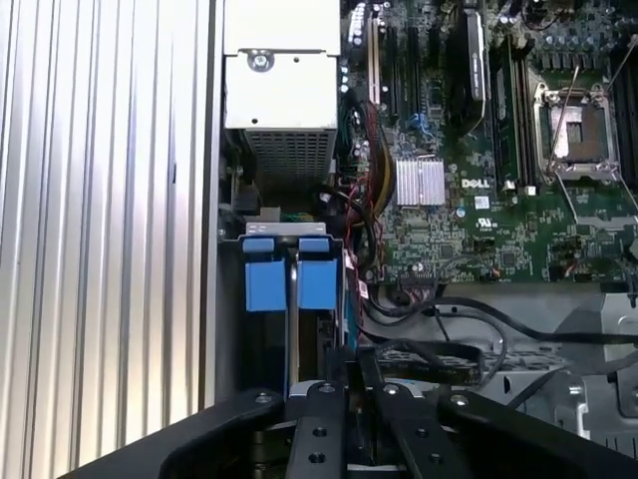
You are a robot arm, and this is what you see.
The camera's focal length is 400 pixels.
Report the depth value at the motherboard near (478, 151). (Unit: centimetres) 37.0 cm.
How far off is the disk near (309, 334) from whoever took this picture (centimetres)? 21.6 cm.
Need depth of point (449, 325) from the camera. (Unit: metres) 0.363 m.
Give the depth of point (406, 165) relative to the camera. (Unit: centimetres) 35.8 cm.
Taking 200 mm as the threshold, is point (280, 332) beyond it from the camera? Yes.
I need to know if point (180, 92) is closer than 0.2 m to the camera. No.
